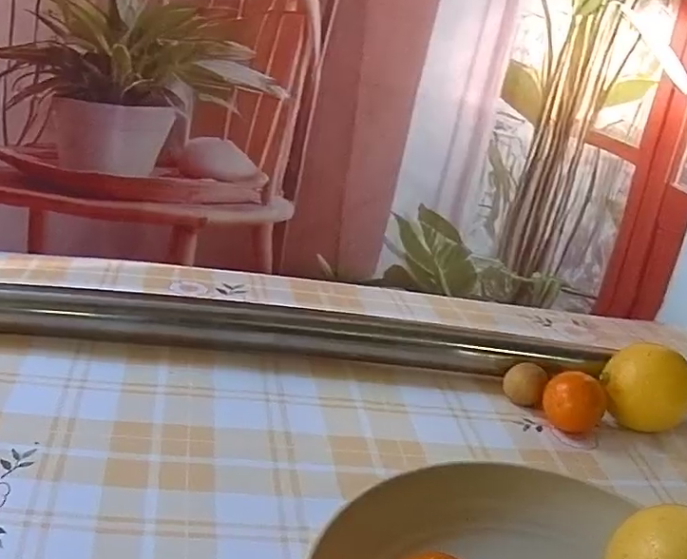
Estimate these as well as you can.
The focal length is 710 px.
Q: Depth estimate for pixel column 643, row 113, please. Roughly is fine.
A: Close to 80 cm.
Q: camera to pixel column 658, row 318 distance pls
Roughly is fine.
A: Close to 89 cm.
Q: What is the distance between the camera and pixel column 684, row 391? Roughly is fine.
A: The camera is 39 cm from pixel column 684, row 391.
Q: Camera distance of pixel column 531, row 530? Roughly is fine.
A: Roughly 29 cm.
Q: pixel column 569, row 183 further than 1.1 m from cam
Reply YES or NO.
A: NO
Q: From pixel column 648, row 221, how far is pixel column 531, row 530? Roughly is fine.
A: It's about 66 cm.
